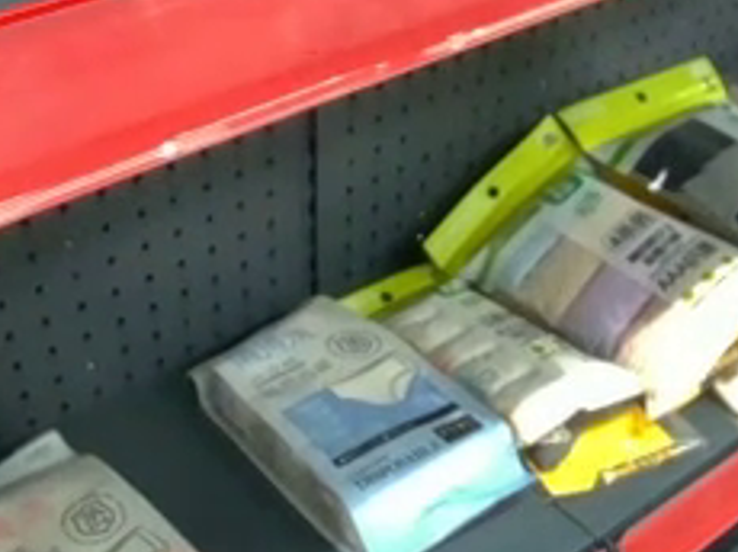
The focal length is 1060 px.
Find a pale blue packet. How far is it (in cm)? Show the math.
Location: (370, 438)
Endpoints: (290, 499), (426, 362)
Size in the image = √((426 − 290)² + (499 − 362)²) = 193 px
True size ≈ 12.8 cm
Depth = focal length × true size ÷ size in the image = 1060 × 12.8 ÷ 193 = 70.3 cm
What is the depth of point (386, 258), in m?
0.855
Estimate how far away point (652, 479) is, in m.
0.686
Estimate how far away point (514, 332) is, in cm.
73.0
